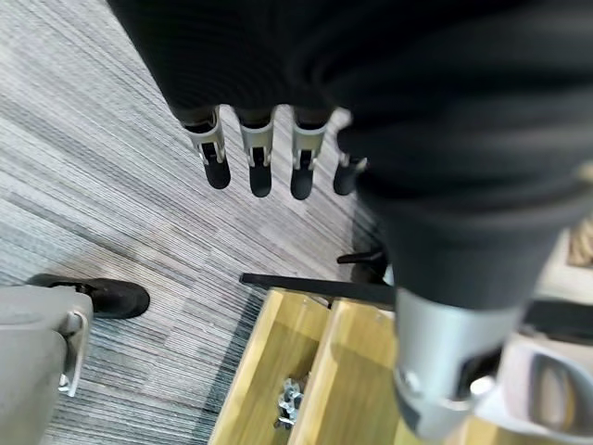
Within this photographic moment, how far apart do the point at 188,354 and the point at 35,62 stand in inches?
22.00

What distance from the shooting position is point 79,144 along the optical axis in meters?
0.483

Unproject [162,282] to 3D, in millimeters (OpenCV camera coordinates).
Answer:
(-262, 76, 534)

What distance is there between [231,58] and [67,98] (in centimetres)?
59.5

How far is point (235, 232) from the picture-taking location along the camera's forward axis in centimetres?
61.7

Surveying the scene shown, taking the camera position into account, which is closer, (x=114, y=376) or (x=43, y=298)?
(x=43, y=298)

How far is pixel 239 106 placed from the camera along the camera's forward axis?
0.286 feet

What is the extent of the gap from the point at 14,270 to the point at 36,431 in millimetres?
344

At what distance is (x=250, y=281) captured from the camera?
59.0cm

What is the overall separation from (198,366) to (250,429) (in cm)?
15.1

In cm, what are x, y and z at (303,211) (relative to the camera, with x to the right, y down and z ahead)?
(-0.5, -7.2, 72.2)

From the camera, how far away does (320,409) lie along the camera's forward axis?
370 mm

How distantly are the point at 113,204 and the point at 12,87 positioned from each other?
228mm

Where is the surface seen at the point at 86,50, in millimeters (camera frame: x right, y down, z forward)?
(-380, -330, 499)

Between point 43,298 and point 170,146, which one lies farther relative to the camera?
point 170,146

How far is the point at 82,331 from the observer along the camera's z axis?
0.269m

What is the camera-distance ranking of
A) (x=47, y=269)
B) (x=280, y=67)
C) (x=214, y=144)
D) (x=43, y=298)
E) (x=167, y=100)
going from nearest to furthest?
1. (x=280, y=67)
2. (x=167, y=100)
3. (x=214, y=144)
4. (x=43, y=298)
5. (x=47, y=269)

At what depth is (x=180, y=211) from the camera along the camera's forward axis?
556 millimetres

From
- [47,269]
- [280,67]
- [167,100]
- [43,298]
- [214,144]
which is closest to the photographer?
[280,67]

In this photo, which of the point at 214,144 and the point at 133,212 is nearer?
the point at 214,144

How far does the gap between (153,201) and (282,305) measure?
1.002 ft

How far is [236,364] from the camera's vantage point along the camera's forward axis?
23.66 inches

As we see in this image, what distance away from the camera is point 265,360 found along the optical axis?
1.719 feet
